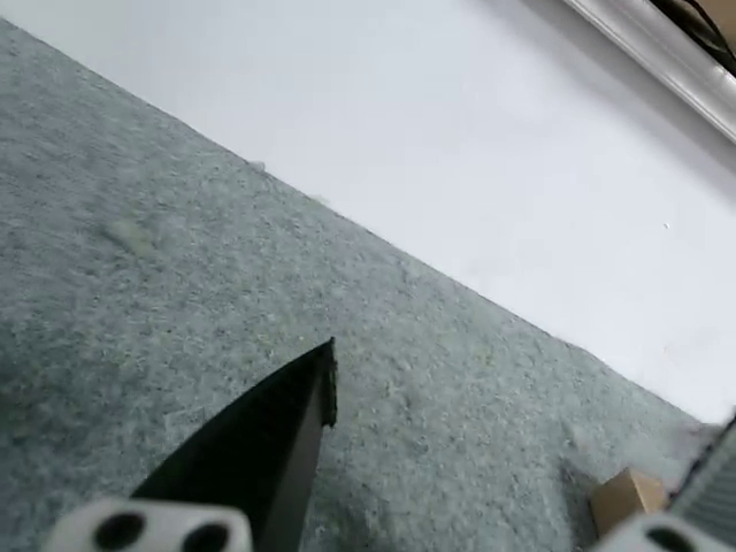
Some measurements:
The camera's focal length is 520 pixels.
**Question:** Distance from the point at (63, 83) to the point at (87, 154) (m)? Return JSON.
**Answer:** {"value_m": 0.085}

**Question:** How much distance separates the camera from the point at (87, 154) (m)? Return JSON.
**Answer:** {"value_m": 0.329}

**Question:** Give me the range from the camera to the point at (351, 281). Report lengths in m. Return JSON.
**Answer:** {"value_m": 0.390}

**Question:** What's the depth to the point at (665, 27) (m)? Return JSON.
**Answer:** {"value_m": 0.342}

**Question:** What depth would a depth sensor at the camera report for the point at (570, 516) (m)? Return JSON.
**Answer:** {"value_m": 0.332}

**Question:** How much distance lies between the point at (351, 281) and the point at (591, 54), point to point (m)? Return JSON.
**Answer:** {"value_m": 0.244}

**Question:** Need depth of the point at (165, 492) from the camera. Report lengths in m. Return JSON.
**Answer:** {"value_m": 0.082}

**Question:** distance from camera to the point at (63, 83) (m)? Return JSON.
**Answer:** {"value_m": 0.372}

